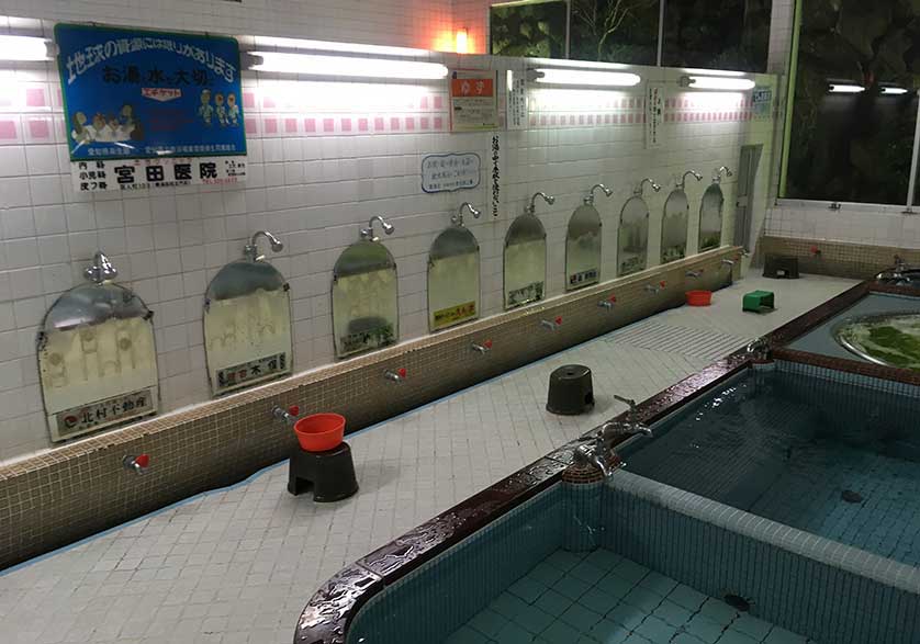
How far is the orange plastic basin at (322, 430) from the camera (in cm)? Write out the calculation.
Opposite edges: (293, 428), (345, 428)
Physical size ≈ 29.2 cm
Apparent size = 345 − 293 = 52 px
Focal length ≈ 750 px
Depth = focal length × physical size ÷ apparent size = 750 × 29.2 ÷ 52 = 421.2 cm
